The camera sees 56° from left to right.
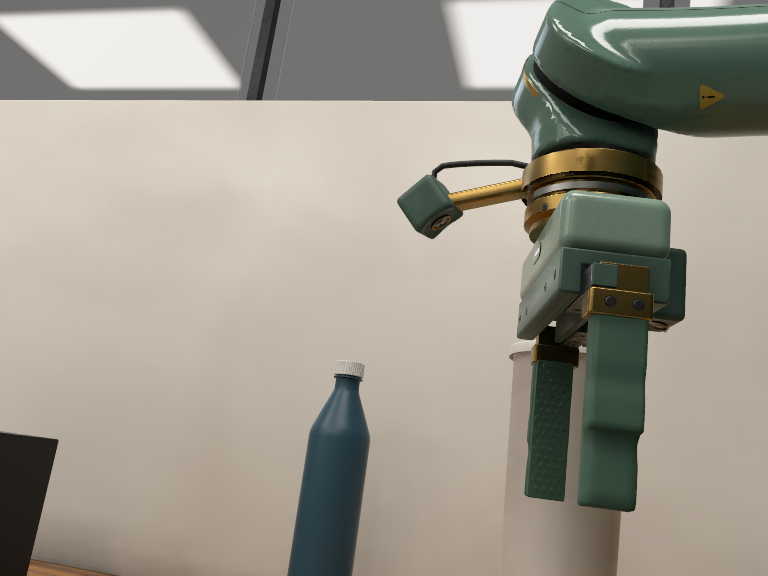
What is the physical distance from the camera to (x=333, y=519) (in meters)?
0.773

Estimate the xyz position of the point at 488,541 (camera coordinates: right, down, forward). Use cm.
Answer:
(12.8, 31.1, 89.4)

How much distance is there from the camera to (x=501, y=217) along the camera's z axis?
1.003 m

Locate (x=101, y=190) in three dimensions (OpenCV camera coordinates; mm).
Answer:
(-453, -156, 1168)

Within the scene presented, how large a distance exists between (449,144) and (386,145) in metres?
0.094

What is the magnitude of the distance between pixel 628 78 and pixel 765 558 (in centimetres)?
69.9

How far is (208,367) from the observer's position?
1042 mm

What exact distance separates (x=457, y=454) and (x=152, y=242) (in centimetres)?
56.4

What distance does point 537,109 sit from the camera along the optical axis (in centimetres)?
37.7

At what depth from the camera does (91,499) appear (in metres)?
1.027

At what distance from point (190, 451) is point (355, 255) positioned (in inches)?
14.06

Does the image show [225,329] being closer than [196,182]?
Yes

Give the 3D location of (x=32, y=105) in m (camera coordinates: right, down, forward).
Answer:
(-0.602, -0.313, 1.249)

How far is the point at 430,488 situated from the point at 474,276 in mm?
285

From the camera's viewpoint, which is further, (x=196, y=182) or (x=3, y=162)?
(x=3, y=162)

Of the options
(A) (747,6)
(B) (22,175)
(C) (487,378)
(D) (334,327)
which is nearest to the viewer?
(A) (747,6)

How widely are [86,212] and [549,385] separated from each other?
96.2cm

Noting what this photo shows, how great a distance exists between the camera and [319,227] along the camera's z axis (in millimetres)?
1062

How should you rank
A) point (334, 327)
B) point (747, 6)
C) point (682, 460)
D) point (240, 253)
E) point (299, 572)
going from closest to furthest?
point (747, 6) → point (299, 572) → point (682, 460) → point (334, 327) → point (240, 253)

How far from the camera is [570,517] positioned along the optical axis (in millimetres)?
542

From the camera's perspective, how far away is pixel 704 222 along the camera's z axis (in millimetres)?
939

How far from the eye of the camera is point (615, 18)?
36.0cm

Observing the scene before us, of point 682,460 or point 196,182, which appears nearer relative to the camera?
point 682,460
